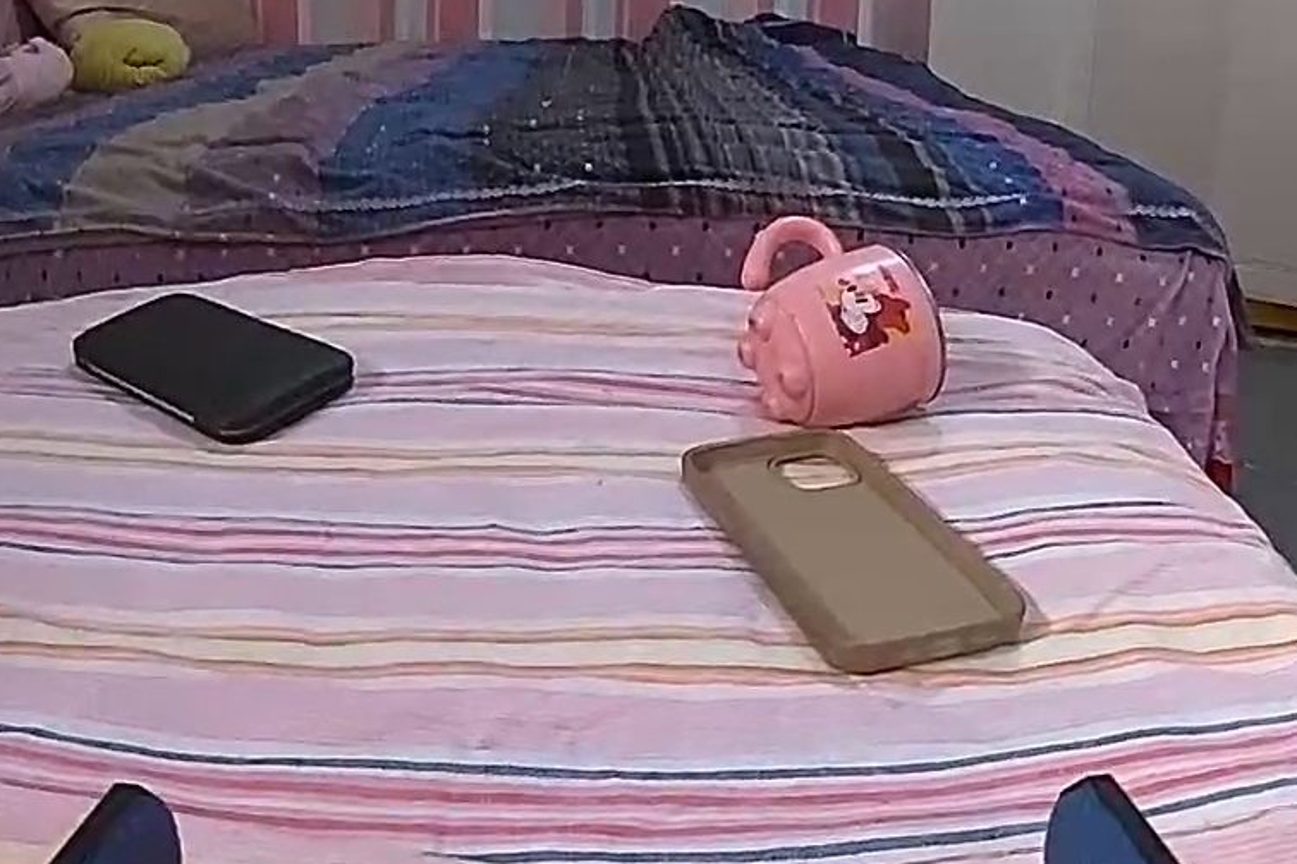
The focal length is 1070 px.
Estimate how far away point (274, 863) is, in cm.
23.5
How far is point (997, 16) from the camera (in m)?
2.080
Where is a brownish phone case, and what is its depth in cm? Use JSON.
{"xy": [868, 571], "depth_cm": 35.7}
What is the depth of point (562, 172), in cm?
101.1
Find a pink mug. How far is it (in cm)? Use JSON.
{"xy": [840, 346], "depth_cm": 43.5}
